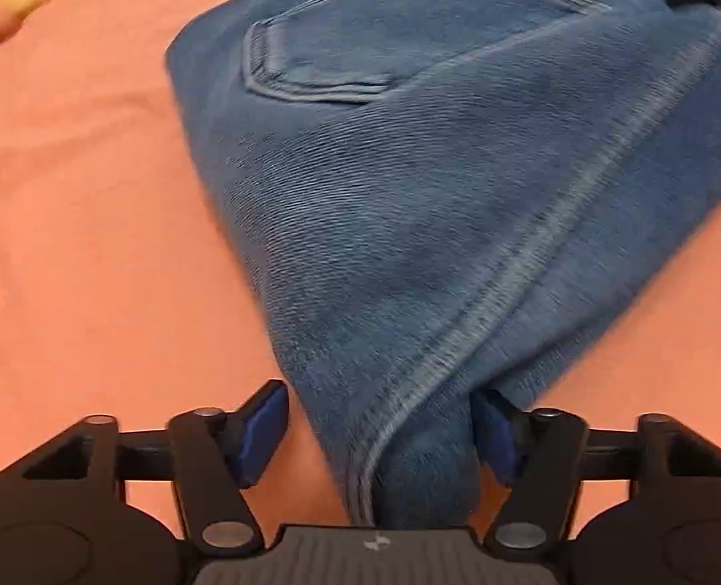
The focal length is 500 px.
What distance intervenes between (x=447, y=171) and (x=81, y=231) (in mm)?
185

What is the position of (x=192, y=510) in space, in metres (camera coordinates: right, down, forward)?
(-0.025, 0.033, 0.066)

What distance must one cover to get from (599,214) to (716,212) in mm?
100

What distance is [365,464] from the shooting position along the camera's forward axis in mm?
112

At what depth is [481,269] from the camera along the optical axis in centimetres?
12.5

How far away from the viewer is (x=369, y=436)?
0.112 metres

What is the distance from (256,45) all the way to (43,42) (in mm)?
358

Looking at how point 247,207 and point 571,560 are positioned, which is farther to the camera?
point 247,207

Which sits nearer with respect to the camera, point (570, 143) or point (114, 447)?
point (114, 447)

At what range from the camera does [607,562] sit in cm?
5.2

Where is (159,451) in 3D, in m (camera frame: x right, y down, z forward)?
(-0.038, 0.030, 0.085)

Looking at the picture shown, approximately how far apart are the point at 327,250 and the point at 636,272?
101 millimetres

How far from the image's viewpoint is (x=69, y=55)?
1.108 feet

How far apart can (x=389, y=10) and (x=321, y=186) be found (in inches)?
3.92

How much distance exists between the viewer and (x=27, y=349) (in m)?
0.186

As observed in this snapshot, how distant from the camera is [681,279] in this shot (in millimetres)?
171

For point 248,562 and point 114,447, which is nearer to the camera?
point 248,562

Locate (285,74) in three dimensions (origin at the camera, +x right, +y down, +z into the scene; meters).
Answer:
(-0.028, -0.079, 0.168)

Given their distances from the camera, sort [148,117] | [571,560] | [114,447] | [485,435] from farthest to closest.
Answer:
1. [148,117]
2. [485,435]
3. [114,447]
4. [571,560]

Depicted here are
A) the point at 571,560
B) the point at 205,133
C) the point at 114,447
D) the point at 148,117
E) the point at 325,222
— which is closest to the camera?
the point at 571,560

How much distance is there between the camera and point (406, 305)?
12.1 centimetres

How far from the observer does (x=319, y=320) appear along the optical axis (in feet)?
0.420

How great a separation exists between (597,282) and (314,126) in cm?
9.9
